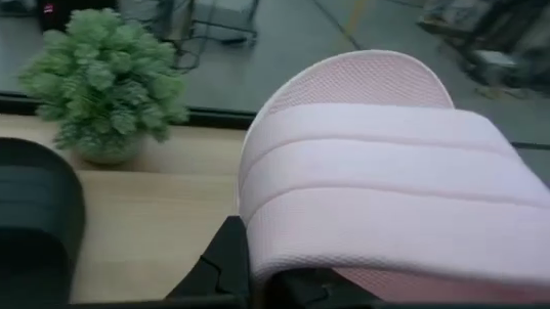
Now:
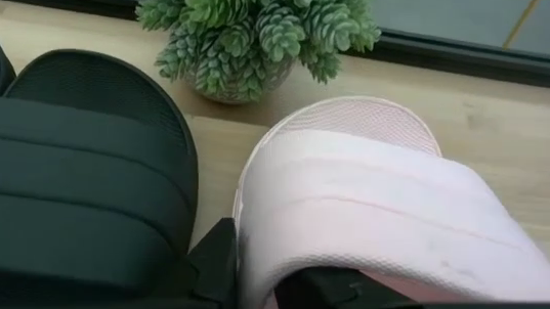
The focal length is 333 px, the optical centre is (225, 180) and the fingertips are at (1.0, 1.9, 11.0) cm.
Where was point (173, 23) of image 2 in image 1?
[61, 117]
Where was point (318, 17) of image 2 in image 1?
[142, 110]
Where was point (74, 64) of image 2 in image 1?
[2, 143]
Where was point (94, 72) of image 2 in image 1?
[14, 148]
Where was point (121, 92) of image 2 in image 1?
[33, 156]
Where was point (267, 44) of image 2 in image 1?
[115, 125]
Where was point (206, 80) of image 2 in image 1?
[85, 147]
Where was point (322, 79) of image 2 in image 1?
[159, 142]
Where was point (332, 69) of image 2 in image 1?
[166, 135]
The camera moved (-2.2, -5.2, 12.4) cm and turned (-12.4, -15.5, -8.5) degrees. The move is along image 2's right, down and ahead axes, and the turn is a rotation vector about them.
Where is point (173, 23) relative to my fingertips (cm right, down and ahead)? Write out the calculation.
Same point in image 1: (61, 117)
Lens distortion: small
Without the rotation = (61, 117) rotated by (12.4, 15.5, 8.5) degrees = (170, 30)
Parallax in y = 30 − 23 = 7 px, too small to triangulate
Depth by eye ≈ 17.9 cm
Right of the camera ≈ -2.8 cm
Down from the camera ≈ -8.6 cm
Offset = (right, down, depth) − fingertips = (-2.8, -8.6, 17.9) − (1.0, 1.9, 11.0) = (-3.8, -10.5, 6.9) cm
Would the fingertips close on that exact spot? no
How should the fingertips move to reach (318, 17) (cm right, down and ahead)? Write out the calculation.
Same point in image 1: (142, 110)
Lens distortion: small
Without the rotation = (142, 110) rotated by (12.4, 15.5, 8.5) degrees = (248, 27)
Parallax in x = 248 − 318 = -70 px
Pixels from centre = 248 − 225 = 23 px
Depth = (focal length × move right − pixels from centre × move ahead) / parallax = (333 × (-2.2) − 23 × 12.4) / (-70) = (-732.6 − 285.2) / (-70) = -1017.8 / (-70) = 14.5 cm
Right of the camera = (x − centre x) × depth / focal length = (318 − 225) × 14.5 / 333 = 4.0 cm
Down from the camera = (y − centre y) × depth / focal length = (17 − 180) × 14.5 / 333 = -7.1 cm
Offset = (right, down, depth) − fingertips = (4.0, -7.1, 14.5) − (1.0, 1.9, 11.0) = (3.0, -9.0, 3.5) cm
Would the fingertips close on that exact spot? no
